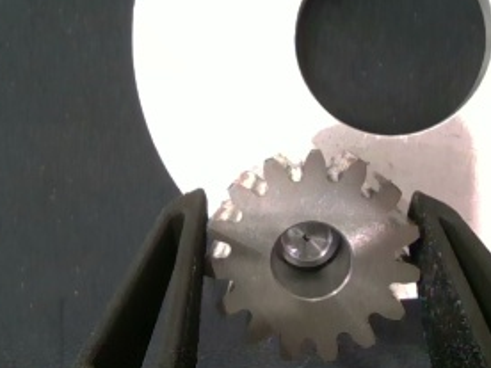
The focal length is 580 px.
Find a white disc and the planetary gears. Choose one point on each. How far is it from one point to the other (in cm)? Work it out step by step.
White disc: pixel (221, 70), depth ≈ 15.6 cm
Planetary gears: pixel (315, 256), depth ≈ 11.4 cm
Gap in the image plane ≈ 5.3 cm
Depth gap = 15.6 − 11.4 = 4.2 cm
Straight-line distance = √(gap in the image plane² + depth gap²) = √(5.3² + 4.2²) = 6.8 cm
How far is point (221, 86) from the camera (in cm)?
15.6
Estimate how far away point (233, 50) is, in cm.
15.5
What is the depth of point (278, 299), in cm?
10.9
